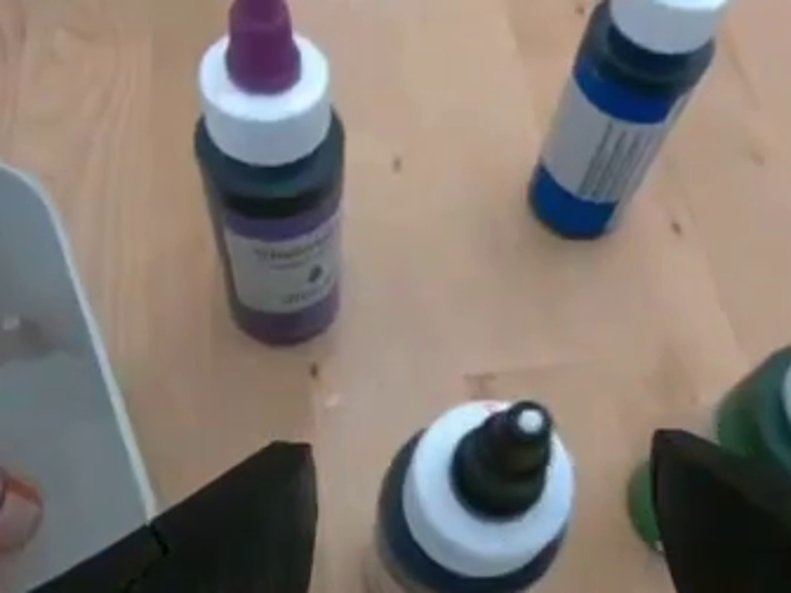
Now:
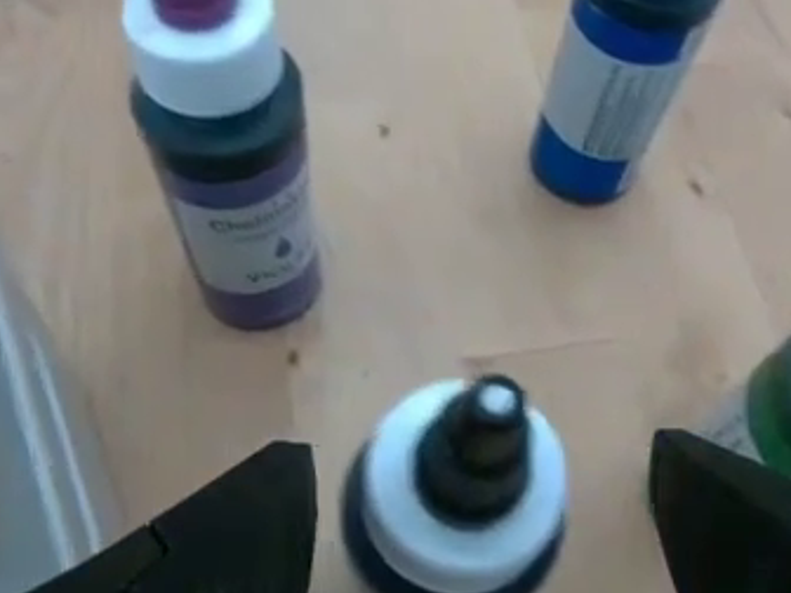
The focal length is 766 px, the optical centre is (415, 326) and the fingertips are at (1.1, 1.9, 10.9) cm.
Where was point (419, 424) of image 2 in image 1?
[460, 437]
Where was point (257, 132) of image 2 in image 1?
[303, 178]
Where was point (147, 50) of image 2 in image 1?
[217, 107]
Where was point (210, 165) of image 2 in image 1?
[260, 204]
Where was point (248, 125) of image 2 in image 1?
[296, 172]
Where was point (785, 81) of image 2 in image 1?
[756, 133]
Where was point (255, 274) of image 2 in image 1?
[288, 296]
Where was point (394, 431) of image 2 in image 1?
[438, 442]
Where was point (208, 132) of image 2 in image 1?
[261, 177]
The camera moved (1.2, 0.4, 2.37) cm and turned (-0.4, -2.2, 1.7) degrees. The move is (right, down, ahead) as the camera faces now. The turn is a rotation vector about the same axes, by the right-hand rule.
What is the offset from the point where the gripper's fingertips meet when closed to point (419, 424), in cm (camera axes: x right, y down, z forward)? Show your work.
Same point in image 1: (460, 437)
Lens distortion: small
Without the rotation = (460, 437) rotated by (0.4, 2.2, -1.7) degrees = (493, 430)
Parallax in x = 493 - 419 = 74 px
Pixels from centre = 493 - 415 = 78 px
Depth = (focal length * move right - pixels from centre * move ahead) / parallax = (766 * 1.2 - 78 * 2.37) / 74 = (919.2 - 184.86) / 74 = 734.34 / 74 = 9.9 cm
Right of the camera = (x - centre x) * depth / focal length = (419 - 415) * 9.9 / 766 = 0.1 cm
Down from the camera = (y - centre y) * depth / focal length = (424 - 326) * 9.9 / 766 = 1.3 cm
From the fingertips = (right, down, depth) - fingertips = (0.1, 1.3, 9.9) - (1.1, 1.9, 10.9) = (-1.0, -0.6, -1.0) cm
Between the fingers? yes
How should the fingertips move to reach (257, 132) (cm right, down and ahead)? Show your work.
Same point in image 1: (303, 178)
Lens distortion: small
Without the rotation = (303, 178) rotated by (0.4, 2.2, -1.7) degrees = (328, 176)
Parallax in x = 328 - 257 = 71 px
Pixels from centre = 328 - 415 = -87 px
Depth = (focal length * move right - pixels from centre * move ahead) / parallax = (766 * 1.2 - (-87) * 2.37) / 71 = (919.2 - (-206.19)) / 71 = 1125.39 / 71 = 15.9 cm
Right of the camera = (x - centre x) * depth / focal length = (257 - 415) * 15.9 / 766 = -3.3 cm
Down from the camera = (y - centre y) * depth / focal length = (132 - 326) * 15.9 / 766 = -4.0 cm
From the fingertips = (right, down, depth) - fingertips = (-3.3, -4.0, 15.9) - (1.1, 1.9, 10.9) = (-4.4, -5.9, 5.0) cm
Between the fingers? no
